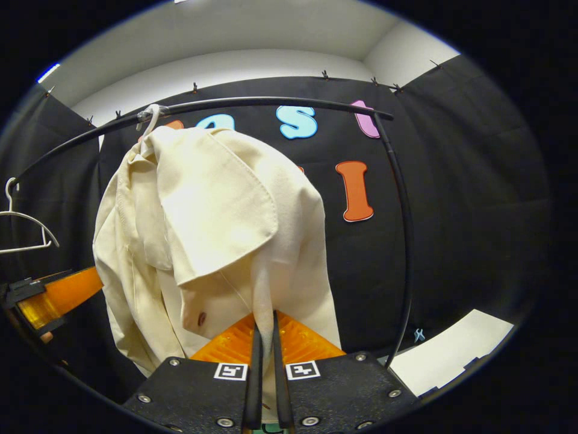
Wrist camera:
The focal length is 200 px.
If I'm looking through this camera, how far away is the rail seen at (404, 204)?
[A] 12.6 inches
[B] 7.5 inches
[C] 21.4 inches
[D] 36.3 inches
A

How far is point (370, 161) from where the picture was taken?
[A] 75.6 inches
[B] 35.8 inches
B

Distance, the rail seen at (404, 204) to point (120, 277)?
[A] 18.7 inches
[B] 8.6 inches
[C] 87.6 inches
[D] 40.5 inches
A

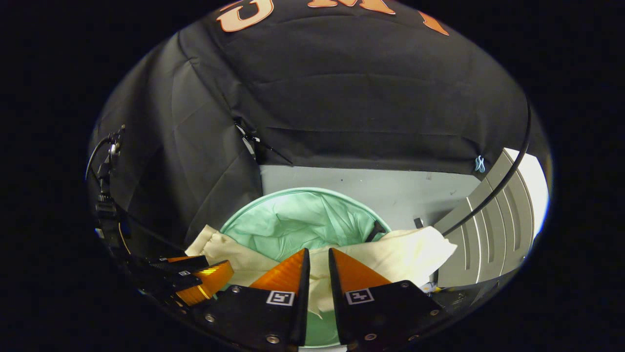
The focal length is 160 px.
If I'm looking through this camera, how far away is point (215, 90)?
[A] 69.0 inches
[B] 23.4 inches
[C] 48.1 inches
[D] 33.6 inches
B

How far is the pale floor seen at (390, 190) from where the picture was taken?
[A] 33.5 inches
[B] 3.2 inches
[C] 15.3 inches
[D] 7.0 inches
A

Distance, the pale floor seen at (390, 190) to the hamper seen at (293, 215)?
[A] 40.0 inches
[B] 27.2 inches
B

